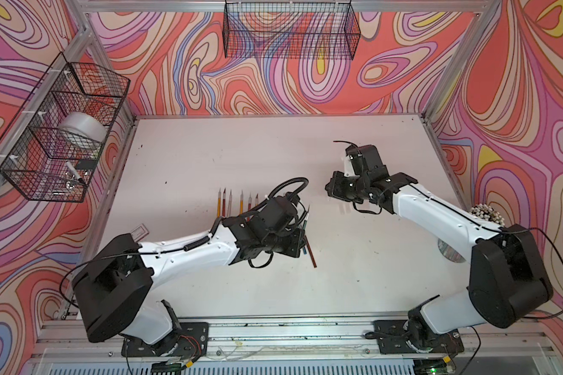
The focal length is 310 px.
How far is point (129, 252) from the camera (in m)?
0.464
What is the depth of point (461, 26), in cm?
98.5
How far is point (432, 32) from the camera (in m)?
1.011
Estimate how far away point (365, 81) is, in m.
1.158
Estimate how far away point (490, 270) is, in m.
0.432
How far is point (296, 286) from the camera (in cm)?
83.4
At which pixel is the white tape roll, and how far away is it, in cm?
(78, 127), 75.4 cm
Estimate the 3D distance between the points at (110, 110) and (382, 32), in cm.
85.2
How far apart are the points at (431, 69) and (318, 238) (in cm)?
73.2
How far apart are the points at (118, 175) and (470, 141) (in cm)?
117.8
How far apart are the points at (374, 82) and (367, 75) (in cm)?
4.4
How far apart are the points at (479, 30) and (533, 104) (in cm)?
31.8
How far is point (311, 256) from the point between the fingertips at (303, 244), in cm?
9.0
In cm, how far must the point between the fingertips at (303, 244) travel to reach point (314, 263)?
9.5
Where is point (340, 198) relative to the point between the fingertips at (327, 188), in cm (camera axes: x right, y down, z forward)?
1.6, 1.4, -9.8
